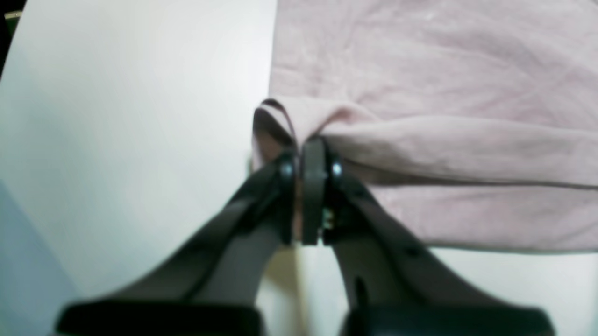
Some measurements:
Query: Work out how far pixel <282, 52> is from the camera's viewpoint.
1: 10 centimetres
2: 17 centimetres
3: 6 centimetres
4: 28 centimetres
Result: 2
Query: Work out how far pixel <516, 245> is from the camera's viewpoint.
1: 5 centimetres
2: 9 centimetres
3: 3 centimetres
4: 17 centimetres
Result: 4
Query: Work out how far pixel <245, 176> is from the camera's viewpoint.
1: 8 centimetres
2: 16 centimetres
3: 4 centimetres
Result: 2
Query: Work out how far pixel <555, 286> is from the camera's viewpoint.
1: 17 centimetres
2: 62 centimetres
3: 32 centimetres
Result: 1
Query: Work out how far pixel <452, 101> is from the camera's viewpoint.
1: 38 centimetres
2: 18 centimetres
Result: 2
